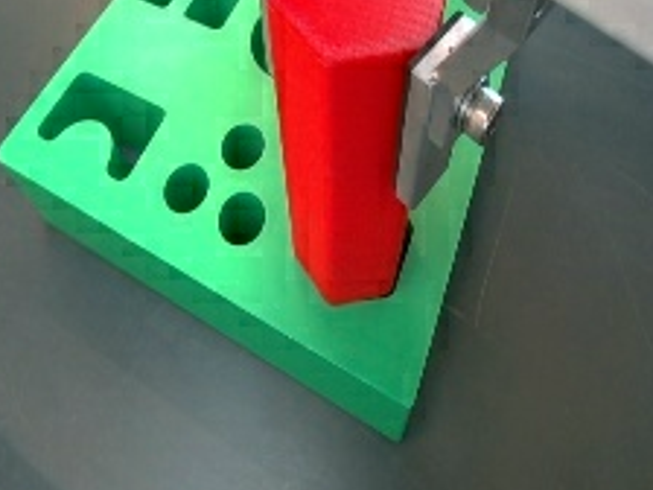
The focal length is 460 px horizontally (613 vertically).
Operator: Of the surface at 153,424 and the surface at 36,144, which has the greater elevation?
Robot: the surface at 36,144
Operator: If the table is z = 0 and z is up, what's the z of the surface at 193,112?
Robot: 49 mm
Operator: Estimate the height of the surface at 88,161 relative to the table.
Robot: 48 mm
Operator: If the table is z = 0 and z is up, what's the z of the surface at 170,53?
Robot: 49 mm
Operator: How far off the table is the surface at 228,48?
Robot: 49 mm
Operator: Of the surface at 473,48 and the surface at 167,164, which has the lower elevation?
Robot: the surface at 167,164
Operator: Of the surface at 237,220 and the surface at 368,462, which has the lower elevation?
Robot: the surface at 368,462
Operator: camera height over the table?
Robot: 228 mm
